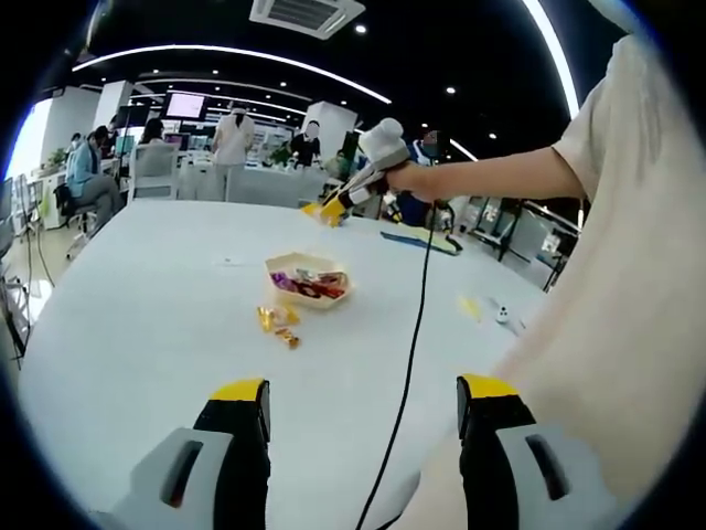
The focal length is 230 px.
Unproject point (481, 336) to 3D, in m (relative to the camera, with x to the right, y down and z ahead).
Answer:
(0.329, 0.177, 0.555)

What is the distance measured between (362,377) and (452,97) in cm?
436.9

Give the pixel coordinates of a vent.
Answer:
(306, 13)

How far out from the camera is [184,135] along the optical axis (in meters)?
1.767

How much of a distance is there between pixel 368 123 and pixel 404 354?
6.103m

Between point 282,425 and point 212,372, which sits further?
point 212,372

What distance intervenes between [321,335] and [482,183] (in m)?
0.368

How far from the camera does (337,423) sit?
0.838 feet

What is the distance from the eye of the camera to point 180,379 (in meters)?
0.218

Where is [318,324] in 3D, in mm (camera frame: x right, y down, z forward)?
(-78, 100, 428)

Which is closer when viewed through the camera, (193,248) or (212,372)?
(212,372)

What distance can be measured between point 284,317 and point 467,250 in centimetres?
148.3

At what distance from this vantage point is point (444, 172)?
32.7 centimetres

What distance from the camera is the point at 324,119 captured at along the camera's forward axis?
475.4cm

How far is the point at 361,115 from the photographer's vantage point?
4960mm

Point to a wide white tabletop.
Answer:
(143,320)

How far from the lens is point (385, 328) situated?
0.476 m

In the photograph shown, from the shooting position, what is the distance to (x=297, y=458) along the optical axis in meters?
0.195

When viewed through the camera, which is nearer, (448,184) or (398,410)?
(398,410)
